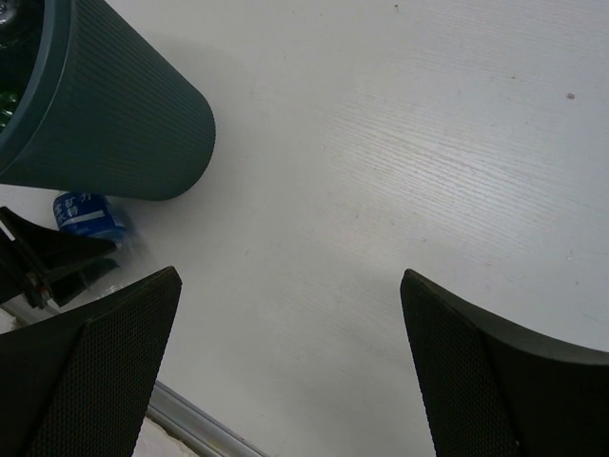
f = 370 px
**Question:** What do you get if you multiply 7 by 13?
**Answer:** 91

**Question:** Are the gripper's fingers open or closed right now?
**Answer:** Open

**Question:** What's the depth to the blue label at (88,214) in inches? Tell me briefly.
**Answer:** From where the picture was taken, the blue label at (88,214) is about 17.9 inches away.

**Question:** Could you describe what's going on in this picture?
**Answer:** A dark green container sits in the upper left corner of a mostly bare, pale surface, with a clear item bearing a blue label and a dark object beside it. Two dark gripper fingers reach in from the bottom of the view. Nothing is held between them.

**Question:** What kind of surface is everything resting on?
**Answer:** A smooth, pale whitish-grey surface

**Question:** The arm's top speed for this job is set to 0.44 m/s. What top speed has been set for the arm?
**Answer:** The arm's top speed is set to 0.44 m/s.

